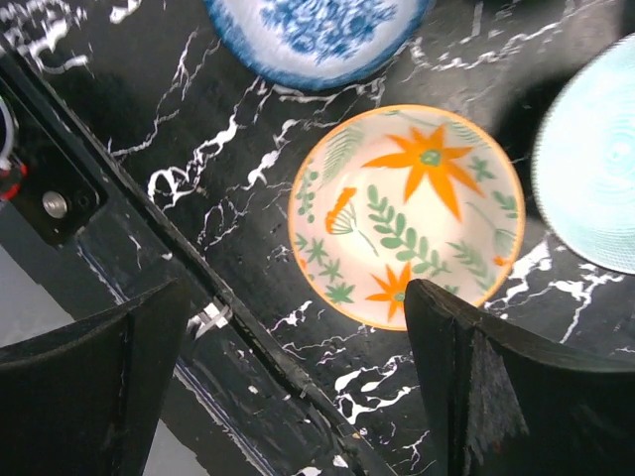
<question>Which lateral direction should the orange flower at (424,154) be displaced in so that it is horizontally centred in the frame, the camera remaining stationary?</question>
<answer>left</answer>
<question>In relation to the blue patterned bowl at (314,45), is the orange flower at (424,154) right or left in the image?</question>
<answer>right</answer>
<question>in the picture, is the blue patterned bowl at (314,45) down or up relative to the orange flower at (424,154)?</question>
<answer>up</answer>
